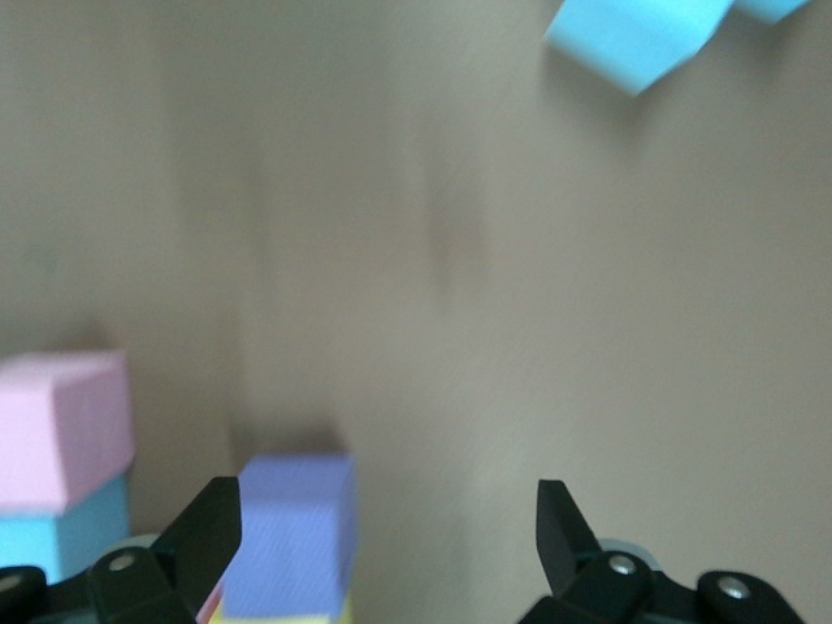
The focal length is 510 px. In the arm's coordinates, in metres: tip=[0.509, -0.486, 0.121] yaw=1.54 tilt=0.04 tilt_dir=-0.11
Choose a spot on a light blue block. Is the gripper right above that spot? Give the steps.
Light blue block: pixel (631, 39)
Where the gripper would land: (403, 396)
Gap right in the image ~ 0.110 m
Gap up in the image ~ 0.179 m
Image right, in the arm's axes = (cos(yaw), sin(yaw)) = (cos(1.54), sin(1.54)) = (0.031, 1.000)
Image up, in the arm's axes = (-sin(yaw), cos(yaw)) = (-1.000, 0.031)
Move = gap right * image right + gap up * image up = 0.110 * (0.031, 1.000) + 0.179 * (-1.000, 0.031) = (-0.176, 0.116) m
New position = tip + move = (0.509, -0.486) + (-0.176, 0.116) = (0.333, -0.370) m
Distance to move = sqrt((-0.176)**2 + 0.116**2) = 0.211 m
Lined up (within 0.02 m)? 0.211 >= 0.02, so no
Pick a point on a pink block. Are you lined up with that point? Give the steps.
Pink block: pixel (65, 402)
Where the gripper would land: (403, 396)
Gap right in the image ~ -0.163 m
Gap up in the image ~ 0.013 m
Image right, in the arm's axes = (cos(yaw), sin(yaw)) = (cos(1.54), sin(1.54)) = (0.031, 1.000)
Image up, in the arm's axes = (-sin(yaw), cos(yaw)) = (-1.000, 0.031)
Move = gap right * image right + gap up * image up = -0.163 * (0.031, 1.000) + 0.013 * (-1.000, 0.031) = (-0.018, -0.163) m
New position = tip + move = (0.509, -0.486) + (-0.018, -0.163) = (0.491, -0.649) m
Distance to move = sqrt((-0.018)**2 + (-0.163)**2) = 0.164 m
Lined up (within 0.02 m)? 0.164 >= 0.02, so no
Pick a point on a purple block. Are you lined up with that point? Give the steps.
Purple block: pixel (290, 568)
Where the gripper would land: (403, 396)
Gap right in the image ~ -0.053 m
Gap up in the image ~ -0.067 m
Image right, in the arm's axes = (cos(yaw), sin(yaw)) = (cos(1.54), sin(1.54)) = (0.031, 1.000)
Image up, in the arm's axes = (-sin(yaw), cos(yaw)) = (-1.000, 0.031)
Move = gap right * image right + gap up * image up = -0.053 * (0.031, 1.000) + (-0.067) * (-1.000, 0.031) = (0.065, -0.055) m
New position = tip + move = (0.509, -0.486) + (0.065, -0.055) = (0.574, -0.541) m
Distance to move = sqrt(0.065**2 + (-0.055)**2) = 0.085 m
Lined up (within 0.02 m)? 0.085 >= 0.02, so no
